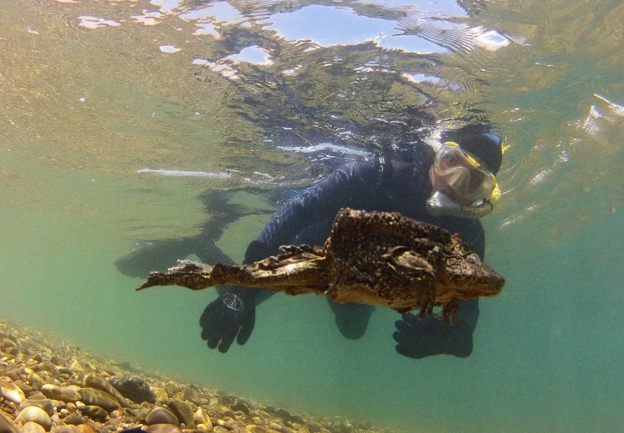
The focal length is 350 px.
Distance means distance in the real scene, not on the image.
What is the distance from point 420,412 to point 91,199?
50.4 metres

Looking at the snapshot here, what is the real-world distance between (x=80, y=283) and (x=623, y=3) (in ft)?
245

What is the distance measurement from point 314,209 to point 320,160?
5.25 metres

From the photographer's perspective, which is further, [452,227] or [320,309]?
[320,309]

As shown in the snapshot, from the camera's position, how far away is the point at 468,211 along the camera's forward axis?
5.24 m

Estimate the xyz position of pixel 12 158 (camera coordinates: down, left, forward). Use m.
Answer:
(-2.37, 12.27, 14.48)

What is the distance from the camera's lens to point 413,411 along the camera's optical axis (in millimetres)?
51969

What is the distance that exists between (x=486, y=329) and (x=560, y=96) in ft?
208

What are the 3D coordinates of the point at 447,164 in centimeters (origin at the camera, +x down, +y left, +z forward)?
(-86, -225, 587)

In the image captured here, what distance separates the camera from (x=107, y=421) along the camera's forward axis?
2.72m

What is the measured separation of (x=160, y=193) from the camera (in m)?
16.0

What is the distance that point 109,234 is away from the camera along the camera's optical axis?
84.4ft

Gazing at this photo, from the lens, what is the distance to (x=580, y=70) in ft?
24.8

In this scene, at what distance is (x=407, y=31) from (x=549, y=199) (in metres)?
12.9

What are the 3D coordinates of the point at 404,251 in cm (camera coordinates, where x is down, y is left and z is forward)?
(15, -40, 153)

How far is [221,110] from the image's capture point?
9.08 m

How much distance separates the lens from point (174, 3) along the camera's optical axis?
6.04m

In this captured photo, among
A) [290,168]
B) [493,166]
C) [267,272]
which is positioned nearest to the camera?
[267,272]

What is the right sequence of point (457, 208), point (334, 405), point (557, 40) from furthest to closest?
1. point (334, 405)
2. point (557, 40)
3. point (457, 208)

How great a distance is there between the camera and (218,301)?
4270 mm

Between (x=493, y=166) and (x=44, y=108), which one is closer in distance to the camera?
(x=493, y=166)

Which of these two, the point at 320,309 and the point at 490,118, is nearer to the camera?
the point at 490,118

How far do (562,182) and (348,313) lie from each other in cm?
1026
